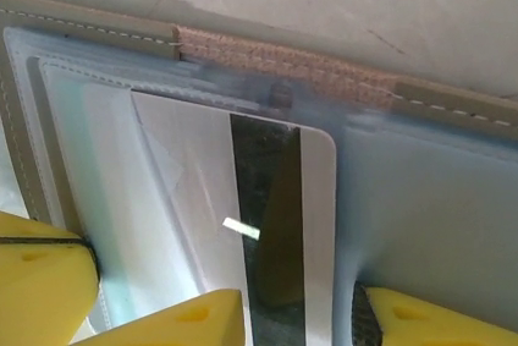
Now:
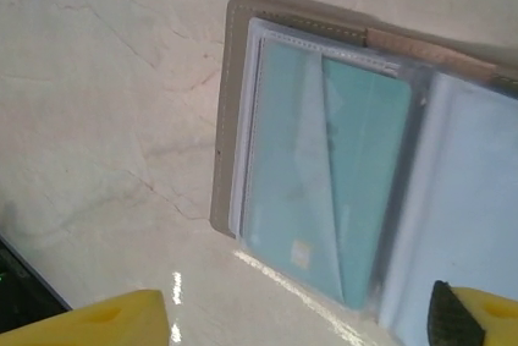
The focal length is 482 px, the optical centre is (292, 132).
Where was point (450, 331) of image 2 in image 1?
on the gripper
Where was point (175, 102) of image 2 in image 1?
out of view
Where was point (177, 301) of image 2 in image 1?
out of view
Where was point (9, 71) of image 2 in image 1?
out of view
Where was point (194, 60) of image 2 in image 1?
out of view
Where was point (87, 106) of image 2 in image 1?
out of view
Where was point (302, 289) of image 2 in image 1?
out of view
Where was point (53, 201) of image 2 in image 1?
out of view
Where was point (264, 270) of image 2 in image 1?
out of view
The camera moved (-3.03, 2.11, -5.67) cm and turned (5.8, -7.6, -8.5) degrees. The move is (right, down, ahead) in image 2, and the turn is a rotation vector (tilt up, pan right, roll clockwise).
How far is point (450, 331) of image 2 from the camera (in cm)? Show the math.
Match in image 1: it moves with the camera, so can't triangulate
Estimated depth ≈ 8.3 cm
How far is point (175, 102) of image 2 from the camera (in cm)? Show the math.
Match in image 1: out of view, so can't triangulate
Estimated depth ≈ 23.0 cm
